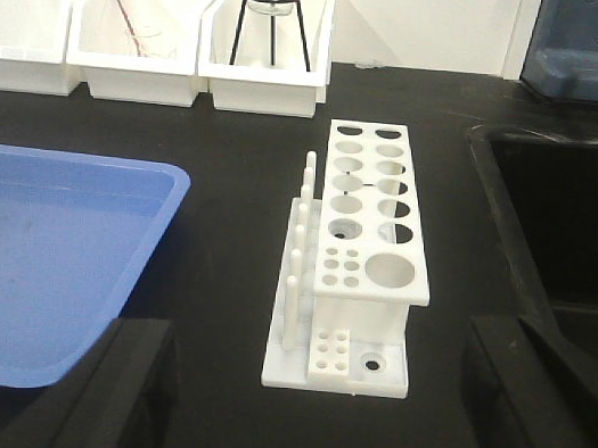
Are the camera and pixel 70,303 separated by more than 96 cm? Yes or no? No.
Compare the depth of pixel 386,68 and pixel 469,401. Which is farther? When pixel 386,68 and pixel 469,401 are compared by camera distance, the farther is pixel 386,68.
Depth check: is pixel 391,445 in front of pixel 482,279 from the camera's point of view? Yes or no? Yes.
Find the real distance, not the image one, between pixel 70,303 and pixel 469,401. Taking depth into account, pixel 70,303 and pixel 469,401 are 38.8 cm apart.
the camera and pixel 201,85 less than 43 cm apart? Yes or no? No.
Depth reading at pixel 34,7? Pixel 34,7 has a depth from the camera of 84.3 cm.
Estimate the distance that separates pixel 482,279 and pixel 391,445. Measured in 3D, the distance from pixel 482,279 to pixel 391,445 is 18.6 cm.
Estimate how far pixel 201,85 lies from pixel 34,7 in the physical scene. The direct distance between pixel 34,7 and pixel 201,85 works out to 31.0 cm.
